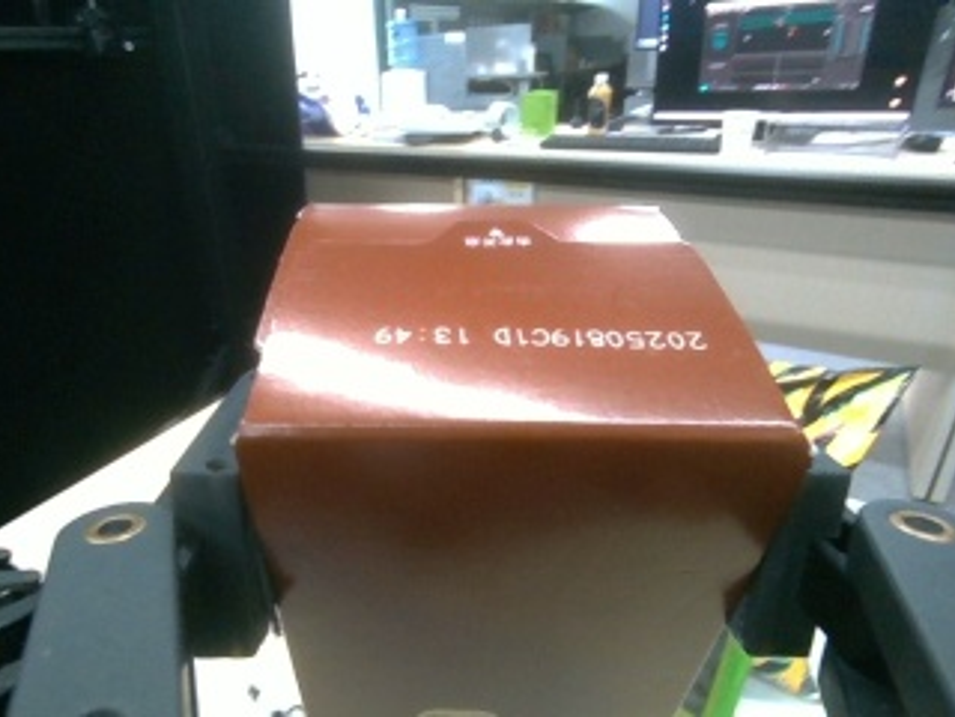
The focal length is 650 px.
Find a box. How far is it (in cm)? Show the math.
Pixel: (523, 446)
Endpoints: (240, 461), (807, 461)
Span in pixels = 807 − 240 = 567 px
Real span ≈ 5.8 cm
Depth = focal length × real span / span in pixels = 650 × 5.8 / 567 = 6.6 cm
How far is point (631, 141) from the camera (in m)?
1.59
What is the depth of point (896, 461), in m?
1.62
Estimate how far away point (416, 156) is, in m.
1.26
